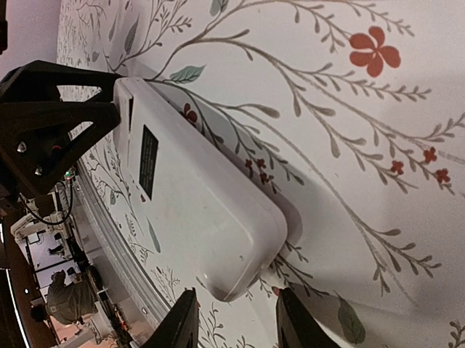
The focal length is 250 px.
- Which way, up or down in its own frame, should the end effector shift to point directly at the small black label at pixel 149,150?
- up
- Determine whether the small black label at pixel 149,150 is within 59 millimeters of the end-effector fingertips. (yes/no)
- no
